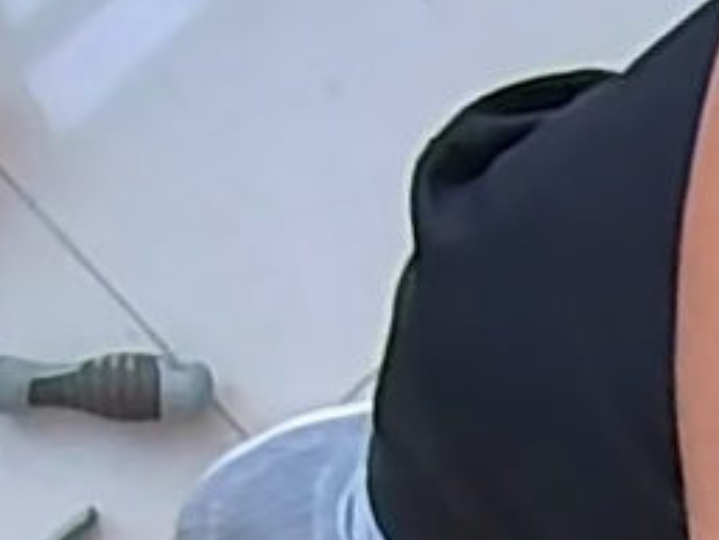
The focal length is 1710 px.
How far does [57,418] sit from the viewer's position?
832 millimetres

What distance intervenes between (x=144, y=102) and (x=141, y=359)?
13.3cm

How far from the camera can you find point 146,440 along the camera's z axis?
0.84 metres

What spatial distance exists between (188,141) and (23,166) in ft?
0.29

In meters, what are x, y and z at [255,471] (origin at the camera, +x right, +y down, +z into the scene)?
(-0.049, 0.096, 0.810)

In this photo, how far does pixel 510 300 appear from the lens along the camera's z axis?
0.37m

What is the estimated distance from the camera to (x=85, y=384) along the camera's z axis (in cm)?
82.6

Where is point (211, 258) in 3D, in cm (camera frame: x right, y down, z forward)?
(-7.8, -0.6, 89.3)

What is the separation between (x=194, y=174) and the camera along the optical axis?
875mm

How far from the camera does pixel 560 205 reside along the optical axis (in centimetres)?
37.1

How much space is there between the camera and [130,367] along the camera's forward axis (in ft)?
2.71

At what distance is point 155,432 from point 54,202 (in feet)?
0.41

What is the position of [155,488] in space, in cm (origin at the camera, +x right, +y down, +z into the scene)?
(-10.0, 10.7, 83.4)

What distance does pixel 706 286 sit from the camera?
310 millimetres

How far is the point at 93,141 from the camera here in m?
0.85
